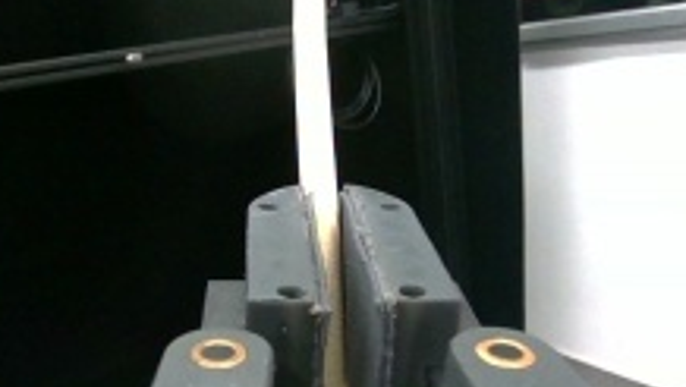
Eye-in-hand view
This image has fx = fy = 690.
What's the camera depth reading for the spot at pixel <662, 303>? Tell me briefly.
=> 1.69m or so.
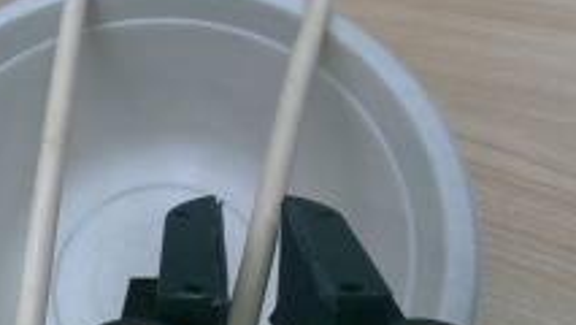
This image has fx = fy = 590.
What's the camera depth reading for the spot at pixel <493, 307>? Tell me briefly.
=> 0.16m or so.
